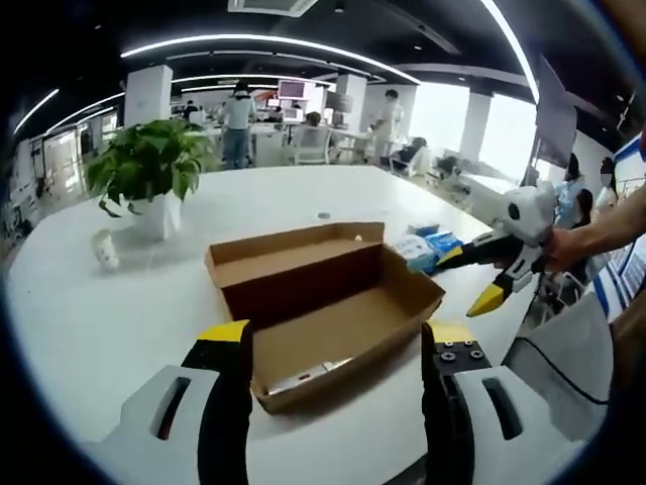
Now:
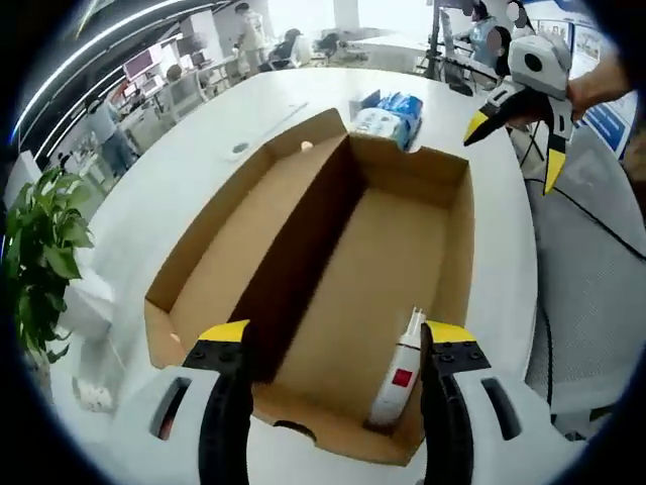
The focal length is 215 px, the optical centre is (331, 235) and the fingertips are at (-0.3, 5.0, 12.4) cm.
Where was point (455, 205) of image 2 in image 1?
[416, 316]
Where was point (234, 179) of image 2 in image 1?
[304, 231]
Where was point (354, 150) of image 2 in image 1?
[381, 255]
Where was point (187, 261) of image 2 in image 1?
[247, 251]
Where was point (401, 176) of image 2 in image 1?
[397, 284]
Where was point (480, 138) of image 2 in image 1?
[452, 267]
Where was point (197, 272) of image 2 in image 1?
[247, 260]
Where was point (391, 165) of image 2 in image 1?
[396, 275]
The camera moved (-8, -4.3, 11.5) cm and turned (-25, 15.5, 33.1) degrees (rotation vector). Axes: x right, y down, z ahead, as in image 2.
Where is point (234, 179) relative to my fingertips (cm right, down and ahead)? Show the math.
Same point in image 1: (304, 231)
Lens distortion: too large to triangulate
Estimated depth ~ 28.5 cm
Right of the camera ~ -14.2 cm
Down from the camera ~ -8.2 cm
Offset = (right, down, depth) - fingertips = (-14.2, -8.2, 28.5) - (-0.3, 5.0, 12.4) = (-13.9, -13.2, 16.1) cm
Between the fingers? no
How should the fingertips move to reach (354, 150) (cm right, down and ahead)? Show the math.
Same point in image 1: (381, 255)
Lens distortion: small
Corrected for the turn = (381, 255) rotated by (25, -15.5, -33.1) degrees = (301, 148)
Parallax in x = 301 - 354 = -53 px
Pixels from centre = 301 - 331 = -30 px
Depth = (focal length * move right - pixels from centre * move ahead) / parallax = (215 * (-8) - (-30) * 11.5) / (-53) = (-1720 - (-345)) / (-53) = -1375 / (-53) = 25.9 cm
Right of the camera ~ 2.9 cm
Down from the camera ~ -11.0 cm
Offset = (right, down, depth) - fingertips = (2.9, -11.0, 25.9) - (-0.3, 5.0, 12.4) = (3.2, -16.0, 13.5) cm
Between the fingers? no
